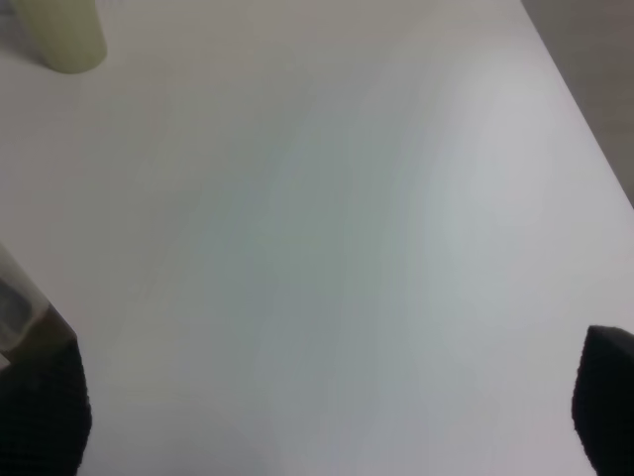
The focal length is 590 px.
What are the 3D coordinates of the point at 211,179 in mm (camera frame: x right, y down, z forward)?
(-76, -46, 441)

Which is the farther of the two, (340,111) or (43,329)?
(340,111)

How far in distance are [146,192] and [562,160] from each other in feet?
1.00

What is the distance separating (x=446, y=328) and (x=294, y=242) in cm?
11.5

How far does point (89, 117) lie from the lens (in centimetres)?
48.8

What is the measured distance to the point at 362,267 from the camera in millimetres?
390

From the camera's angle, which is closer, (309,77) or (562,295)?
(562,295)

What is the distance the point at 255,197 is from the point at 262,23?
21.7 cm

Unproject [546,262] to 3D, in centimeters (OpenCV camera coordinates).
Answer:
(14.9, 1.3, 38.8)

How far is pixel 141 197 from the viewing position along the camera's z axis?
1.419 ft

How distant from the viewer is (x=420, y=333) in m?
0.36

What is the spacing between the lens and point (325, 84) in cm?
50.4

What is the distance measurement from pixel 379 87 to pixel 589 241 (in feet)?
0.68

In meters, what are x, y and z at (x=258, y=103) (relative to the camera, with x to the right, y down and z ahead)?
(-0.047, -0.114, 0.492)

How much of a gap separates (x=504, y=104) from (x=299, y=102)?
0.17 meters

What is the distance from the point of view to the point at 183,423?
0.33 m

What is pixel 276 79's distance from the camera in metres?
0.51

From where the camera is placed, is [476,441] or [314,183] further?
[314,183]

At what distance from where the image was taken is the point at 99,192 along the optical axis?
1.435ft

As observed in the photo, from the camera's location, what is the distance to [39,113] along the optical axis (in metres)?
0.49
